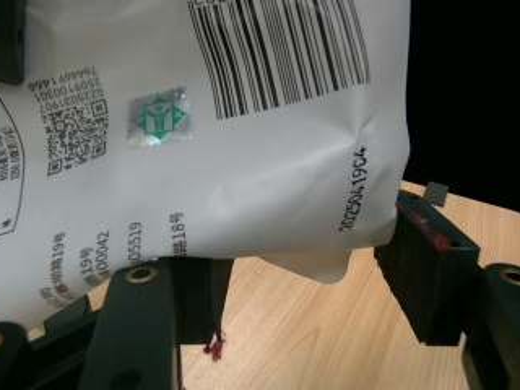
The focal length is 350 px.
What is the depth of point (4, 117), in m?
0.07
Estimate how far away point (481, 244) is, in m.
0.29
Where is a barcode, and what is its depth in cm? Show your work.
Position in the image: (77, 125)
Opposite edges: (48, 144), (107, 129)
Size in pixels = √((107 - 48)² + (144 - 129)²) = 61 px
True size ≈ 1.2 cm
Depth = focal length · true size / size in pixels = 350 · 1.2 / 61 = 6.9 cm
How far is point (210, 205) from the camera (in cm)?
6.2
